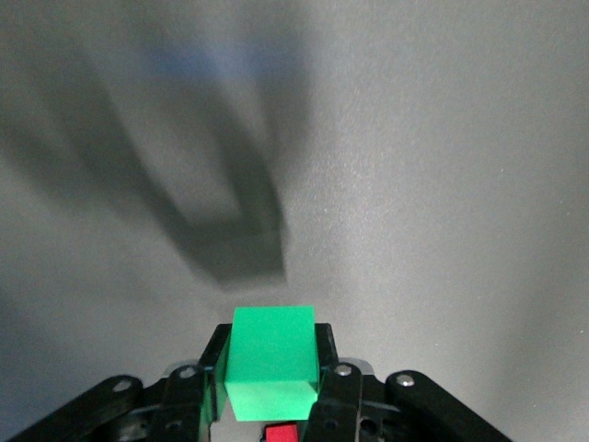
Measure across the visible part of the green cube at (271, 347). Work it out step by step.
Real span ≈ 4.6 cm
Endpoints: (271, 307), (271, 420)
Apparent span = 420 - 307 = 113 px
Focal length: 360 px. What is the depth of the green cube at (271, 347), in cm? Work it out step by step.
Distance from the camera = focal length · real span / apparent span = 360 · 4.6 / 113 = 14.7 cm
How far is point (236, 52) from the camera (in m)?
0.12
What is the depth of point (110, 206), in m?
0.15
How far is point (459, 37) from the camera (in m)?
0.12
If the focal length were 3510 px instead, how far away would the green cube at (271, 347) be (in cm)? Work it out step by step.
Distance from the camera = focal length · real span / apparent span = 3510 · 4.6 / 113 = 142.9 cm
